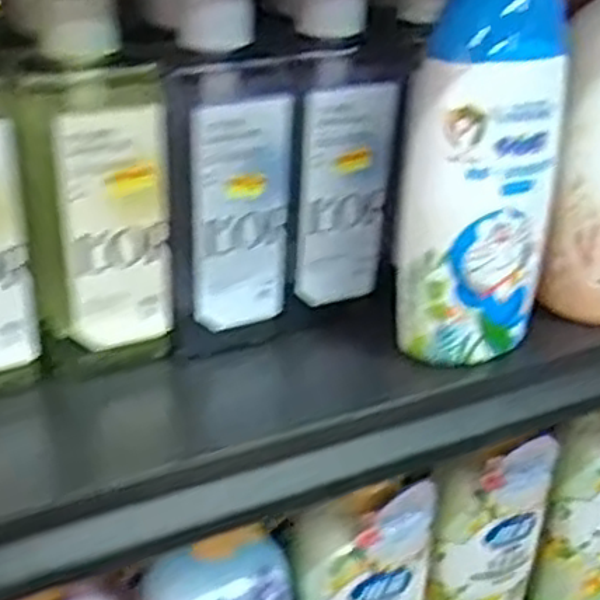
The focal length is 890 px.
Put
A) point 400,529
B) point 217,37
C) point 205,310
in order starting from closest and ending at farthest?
point 217,37 → point 205,310 → point 400,529

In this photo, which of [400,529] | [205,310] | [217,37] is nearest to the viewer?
[217,37]

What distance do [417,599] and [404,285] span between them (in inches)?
10.50

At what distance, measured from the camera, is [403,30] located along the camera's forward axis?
53.6cm

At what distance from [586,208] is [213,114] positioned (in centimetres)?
22.9

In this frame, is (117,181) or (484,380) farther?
(484,380)

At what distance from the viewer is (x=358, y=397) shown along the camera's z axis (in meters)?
0.596

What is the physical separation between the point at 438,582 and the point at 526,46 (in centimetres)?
39.4

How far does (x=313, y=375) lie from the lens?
59.2cm

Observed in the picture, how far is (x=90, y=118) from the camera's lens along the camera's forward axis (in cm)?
45.3

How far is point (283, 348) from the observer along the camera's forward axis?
58.2 cm

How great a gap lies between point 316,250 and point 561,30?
175 mm

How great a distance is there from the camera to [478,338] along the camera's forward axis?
0.519 metres

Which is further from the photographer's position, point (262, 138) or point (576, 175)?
point (576, 175)

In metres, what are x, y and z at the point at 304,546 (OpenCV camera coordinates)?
(0.004, 0.171, 0.606)

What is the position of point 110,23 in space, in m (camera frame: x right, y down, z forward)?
(-0.091, -0.130, 0.447)

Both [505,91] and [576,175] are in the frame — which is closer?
[505,91]

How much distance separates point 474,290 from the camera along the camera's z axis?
50.5cm

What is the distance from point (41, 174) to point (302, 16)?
0.160m

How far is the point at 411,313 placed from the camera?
52.0 cm

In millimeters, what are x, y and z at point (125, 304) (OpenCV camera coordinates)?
(-98, 4, 503)

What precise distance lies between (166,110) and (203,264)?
8.7 centimetres

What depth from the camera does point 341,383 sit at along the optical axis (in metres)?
0.595
